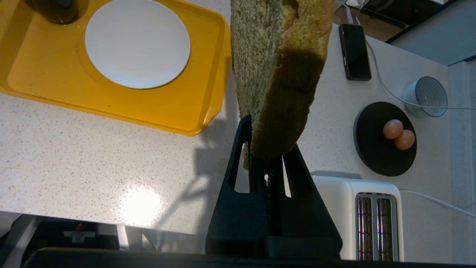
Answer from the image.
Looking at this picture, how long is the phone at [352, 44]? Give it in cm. 15.5cm
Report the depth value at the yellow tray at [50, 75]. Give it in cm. 44.8cm
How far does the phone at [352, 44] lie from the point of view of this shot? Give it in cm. 62.4cm
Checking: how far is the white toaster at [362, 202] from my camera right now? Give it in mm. 424mm
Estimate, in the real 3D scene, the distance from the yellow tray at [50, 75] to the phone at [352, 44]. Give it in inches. 27.3in
